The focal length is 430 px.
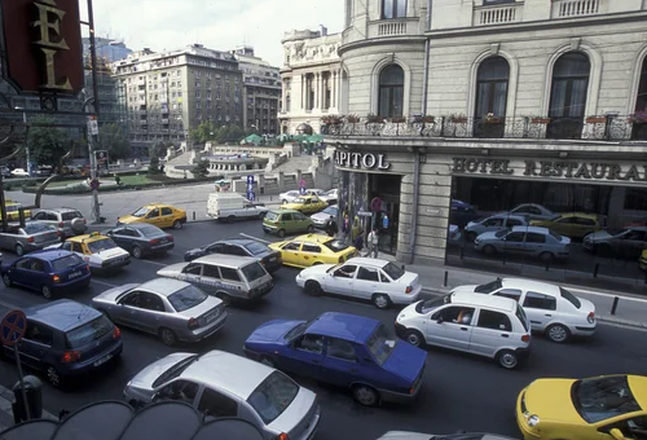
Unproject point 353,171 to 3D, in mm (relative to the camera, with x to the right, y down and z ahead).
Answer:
(1456, -2327, 20777)

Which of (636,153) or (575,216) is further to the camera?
(575,216)

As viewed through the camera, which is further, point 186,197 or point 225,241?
point 186,197

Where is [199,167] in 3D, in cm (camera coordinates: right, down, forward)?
(-1404, -596, 4919)

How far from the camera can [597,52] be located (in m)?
15.8

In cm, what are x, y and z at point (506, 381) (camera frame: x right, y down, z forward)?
(412, 363, 976)

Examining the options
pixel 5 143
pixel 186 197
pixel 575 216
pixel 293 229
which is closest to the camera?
pixel 5 143

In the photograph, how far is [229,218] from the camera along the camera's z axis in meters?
29.0

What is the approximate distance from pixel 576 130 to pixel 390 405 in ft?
43.0

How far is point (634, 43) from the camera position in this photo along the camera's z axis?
15279 millimetres

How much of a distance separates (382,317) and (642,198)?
37.2ft

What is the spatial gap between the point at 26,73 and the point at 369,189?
16.6m

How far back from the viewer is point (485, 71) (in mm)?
17867

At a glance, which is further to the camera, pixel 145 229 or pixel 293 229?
pixel 293 229

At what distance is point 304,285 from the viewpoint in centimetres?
1530

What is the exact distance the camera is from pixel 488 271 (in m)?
18.7

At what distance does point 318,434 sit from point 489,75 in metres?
15.6

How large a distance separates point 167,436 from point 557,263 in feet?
58.5

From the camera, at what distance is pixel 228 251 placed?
670 inches

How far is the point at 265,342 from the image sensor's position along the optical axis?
9637 millimetres

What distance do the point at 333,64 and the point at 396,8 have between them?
58.5 m

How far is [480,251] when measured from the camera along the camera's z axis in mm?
19330

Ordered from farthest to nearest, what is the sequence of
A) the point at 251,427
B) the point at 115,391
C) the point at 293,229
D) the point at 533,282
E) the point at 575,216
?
the point at 293,229
the point at 575,216
the point at 533,282
the point at 115,391
the point at 251,427
